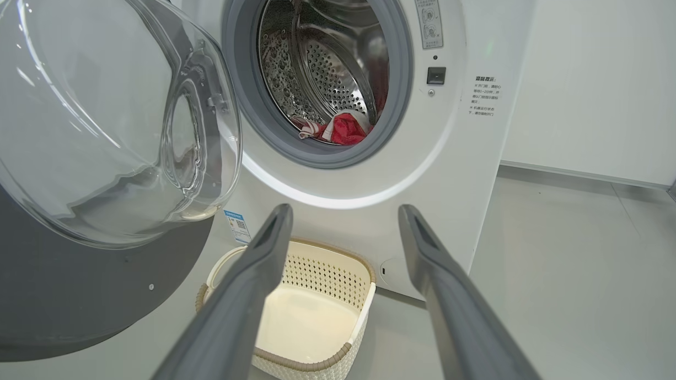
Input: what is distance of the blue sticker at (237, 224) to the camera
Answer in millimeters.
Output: roughly 654 millimeters
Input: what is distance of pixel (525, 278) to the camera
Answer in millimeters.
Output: roughly 598 millimeters
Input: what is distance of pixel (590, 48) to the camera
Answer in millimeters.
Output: roughly 637 millimeters
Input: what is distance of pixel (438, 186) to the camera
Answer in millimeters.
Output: roughly 385 millimeters
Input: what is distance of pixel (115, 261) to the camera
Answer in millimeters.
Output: roughly 246 millimeters
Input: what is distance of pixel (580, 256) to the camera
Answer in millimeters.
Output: roughly 637 millimeters
